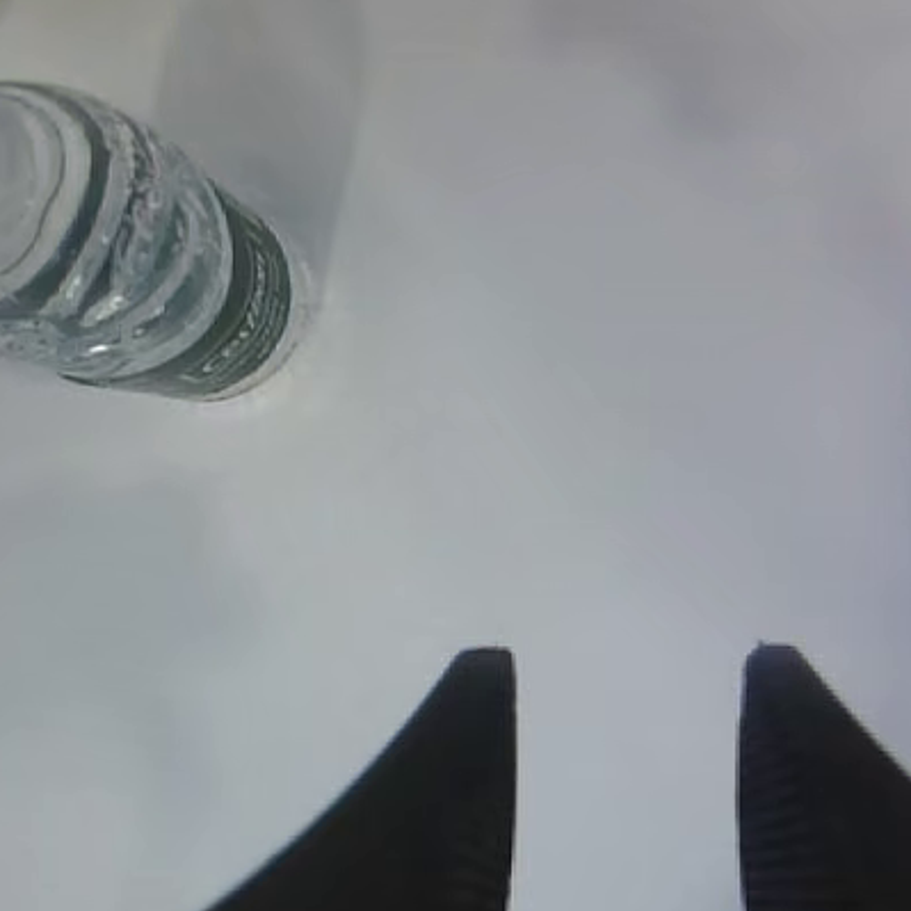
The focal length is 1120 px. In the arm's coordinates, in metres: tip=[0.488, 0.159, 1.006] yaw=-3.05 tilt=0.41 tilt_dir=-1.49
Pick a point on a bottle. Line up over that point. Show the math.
Bottle: at (49, 224)
Spot straight below the gripper: (612, 563)
Offset right in the picture ≈ -0.110 m
Offset up in the picture ≈ 0.074 m
Picture right, in the arm's axes = (cos(yaw), sin(yaw)) = (cos(-3.05), sin(-3.05)) = (-0.996, -0.091)
Picture up, in the arm's axes = (-sin(yaw), cos(yaw)) = (0.091, -0.996)
Move = offset right × picture right + offset up × picture up = -0.110 × (-0.996, -0.091) + 0.074 × (0.091, -0.996) = (0.116, -0.064) m
Target = tip + move = (0.488, 0.159) + (0.116, -0.064) = (0.604, 0.095) m
Length of the move = √(0.116² + (-0.064)²) = 0.132 m
Lined up before the move (within 0.02 m)? 0.132 ≥ 0.02, so no
